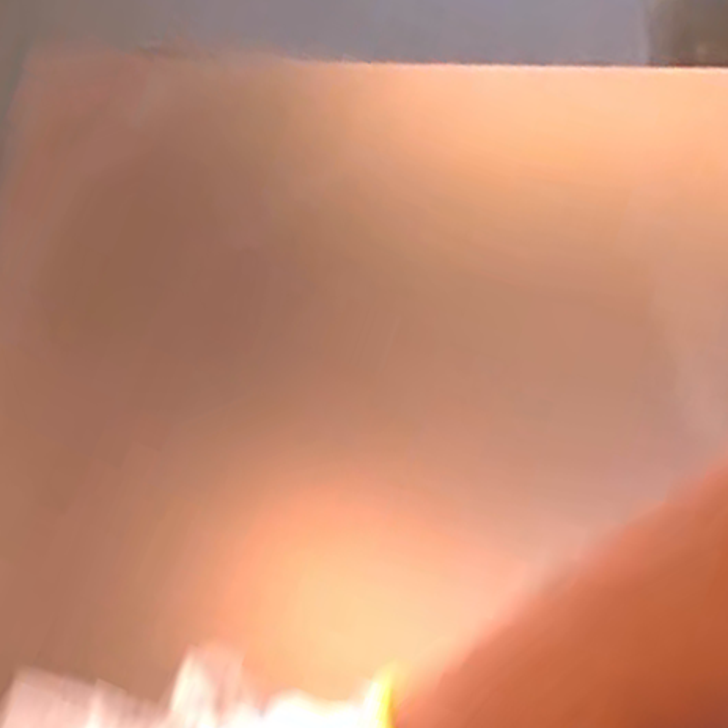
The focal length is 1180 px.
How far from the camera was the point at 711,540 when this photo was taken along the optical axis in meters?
0.41

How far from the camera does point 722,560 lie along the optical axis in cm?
40.8

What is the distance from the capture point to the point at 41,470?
1.04 metres

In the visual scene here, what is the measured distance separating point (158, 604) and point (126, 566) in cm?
5.6

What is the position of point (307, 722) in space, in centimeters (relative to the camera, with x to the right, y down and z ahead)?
(-2.4, 15.3, 51.1)

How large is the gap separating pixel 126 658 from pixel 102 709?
0.66 m

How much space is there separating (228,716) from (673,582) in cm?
22.2

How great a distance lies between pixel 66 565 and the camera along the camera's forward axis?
112.0 centimetres

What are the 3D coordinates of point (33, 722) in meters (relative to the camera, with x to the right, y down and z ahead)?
(-0.149, 0.162, 0.535)

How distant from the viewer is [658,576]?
423 mm

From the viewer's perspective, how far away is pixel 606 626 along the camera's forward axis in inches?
17.17

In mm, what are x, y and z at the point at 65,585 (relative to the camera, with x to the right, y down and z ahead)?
(-285, 211, 1127)

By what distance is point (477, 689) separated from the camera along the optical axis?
46.3cm

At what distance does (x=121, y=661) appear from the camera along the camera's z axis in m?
1.17

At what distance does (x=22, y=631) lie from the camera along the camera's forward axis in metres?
1.08
